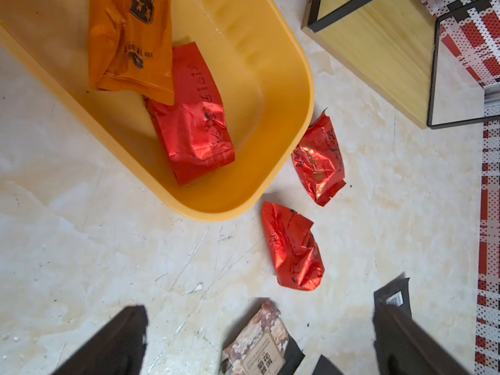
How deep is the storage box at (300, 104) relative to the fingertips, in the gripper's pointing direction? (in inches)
7.1 inches.
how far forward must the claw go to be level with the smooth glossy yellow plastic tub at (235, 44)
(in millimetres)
223 millimetres.
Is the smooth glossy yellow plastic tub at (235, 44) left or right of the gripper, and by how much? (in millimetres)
Left by 21 millimetres.
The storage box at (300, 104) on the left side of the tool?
No.
